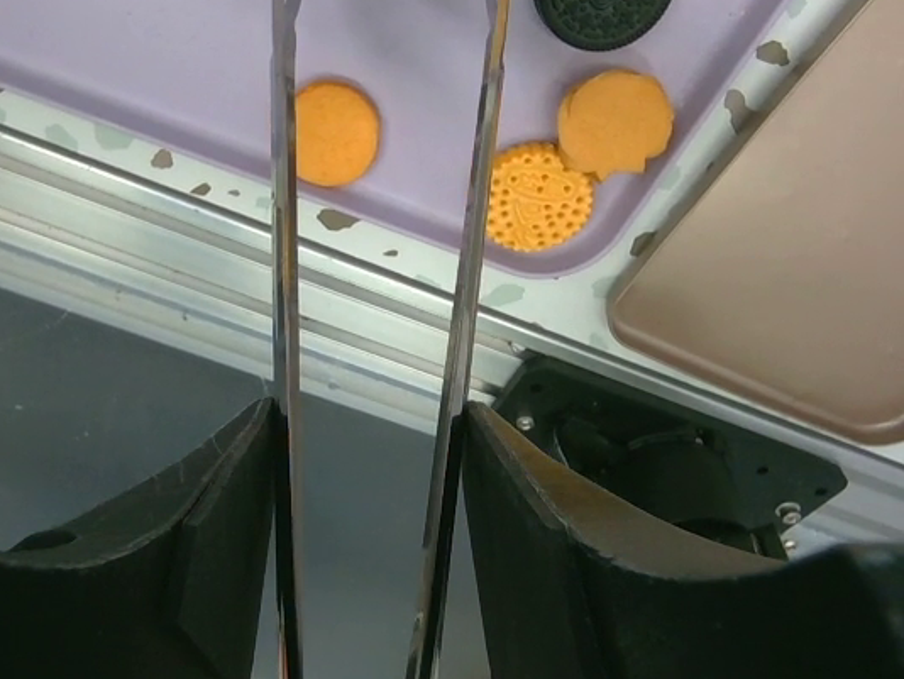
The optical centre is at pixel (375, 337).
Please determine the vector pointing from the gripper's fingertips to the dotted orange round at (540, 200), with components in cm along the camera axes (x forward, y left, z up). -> [12.2, -6.9, 7.4]
